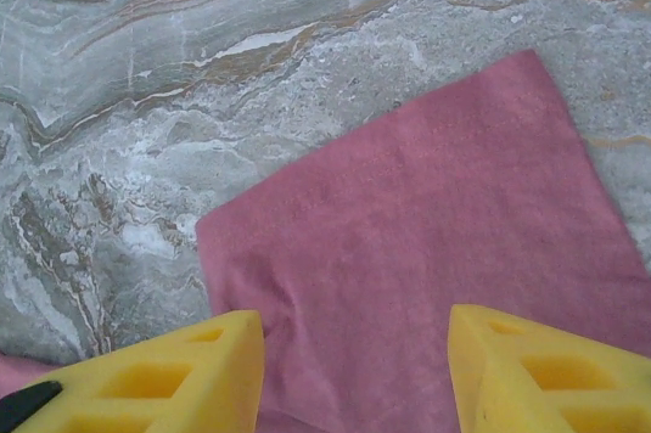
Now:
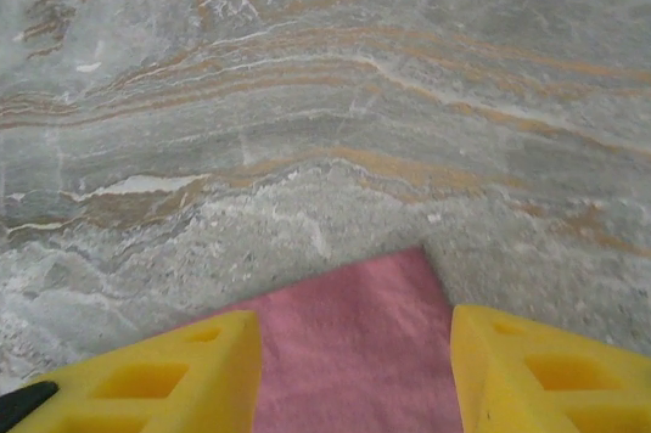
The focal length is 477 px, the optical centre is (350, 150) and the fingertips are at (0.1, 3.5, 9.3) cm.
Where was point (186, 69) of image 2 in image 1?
out of view
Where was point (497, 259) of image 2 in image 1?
[572, 41]
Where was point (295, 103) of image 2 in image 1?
out of view
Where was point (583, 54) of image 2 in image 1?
out of view
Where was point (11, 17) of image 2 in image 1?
out of view
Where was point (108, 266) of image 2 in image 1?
[226, 115]
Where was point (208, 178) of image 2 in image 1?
[317, 24]
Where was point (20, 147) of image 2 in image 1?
[147, 34]
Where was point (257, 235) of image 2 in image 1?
[360, 62]
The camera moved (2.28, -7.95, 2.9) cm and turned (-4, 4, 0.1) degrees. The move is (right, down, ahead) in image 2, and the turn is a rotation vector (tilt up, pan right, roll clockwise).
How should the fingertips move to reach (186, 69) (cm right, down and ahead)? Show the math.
Same point in image 1: out of view, so can't triangulate
Depth ~ 17.9 cm
Right of the camera = (x - centre x) * depth / focal length = (186 - 350) * 17.9 / 477 = -6.2 cm
Down from the camera = (y - centre y) * depth / focal length = (69 - 150) * 17.9 / 477 = -3.0 cm
From the fingertips = (right, down, depth) - fingertips = (-6.2, -3.0, 17.9) - (0.1, 3.5, 9.3) = (-6.3, -6.5, 8.6) cm
Would the fingertips close on that exact spot? no
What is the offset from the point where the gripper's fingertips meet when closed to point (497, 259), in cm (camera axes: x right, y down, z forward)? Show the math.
Same point in image 1: (572, 41)
Lens distortion: small
Without the rotation = (572, 41) rotated by (4, -4, -0.1) degrees = (536, 9)
Parallax in y = 9 - 259 = -250 px
Pixels from centre = 9 - 150 = -141 px
Depth = (focal length * move down - pixels from centre * move ahead) / parallax = (477 * (-7.95) - (-141) * 2.9) / (-250) = (-3792.15 - (-408.9)) / (-250) = -3383.25 / (-250) = 13.5 cm
Right of the camera = (x - centre x) * depth / focal length = (497 - 350) * 13.5 / 477 = 4.2 cm
Down from the camera = (y - centre y) * depth / focal length = (259 - 150) * 13.5 / 477 = 3.1 cm
From the fingertips = (right, down, depth) - fingertips = (4.2, 3.1, 13.5) - (0.1, 3.5, 9.3) = (4.1, -0.4, 4.2) cm
Would the fingertips close on that exact spot? no
